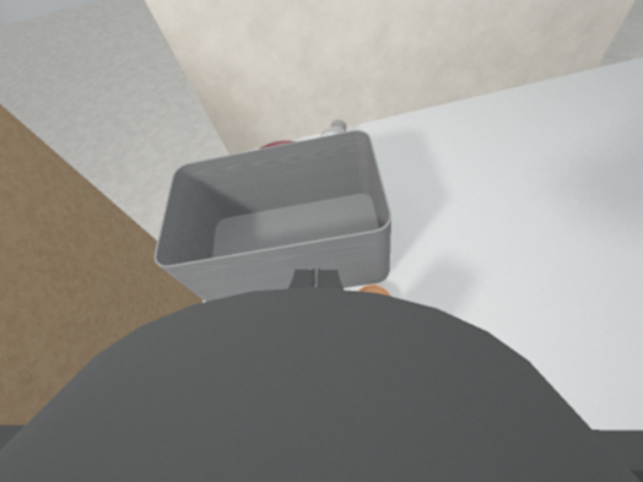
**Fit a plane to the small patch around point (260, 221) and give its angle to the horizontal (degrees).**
0

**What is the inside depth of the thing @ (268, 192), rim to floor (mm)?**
130

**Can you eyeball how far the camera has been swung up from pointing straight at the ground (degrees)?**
33

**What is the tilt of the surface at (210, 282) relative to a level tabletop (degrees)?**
90

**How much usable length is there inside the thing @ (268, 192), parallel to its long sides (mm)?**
271

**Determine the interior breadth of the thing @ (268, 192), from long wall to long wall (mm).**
162

